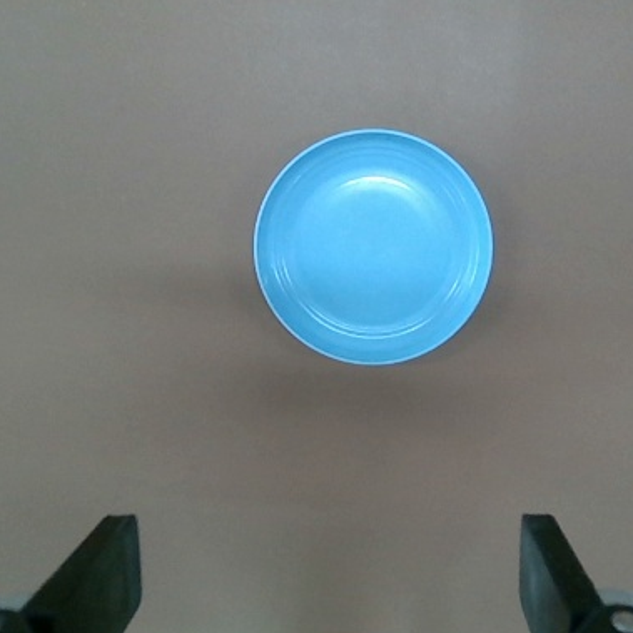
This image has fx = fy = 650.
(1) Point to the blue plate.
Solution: (373, 244)
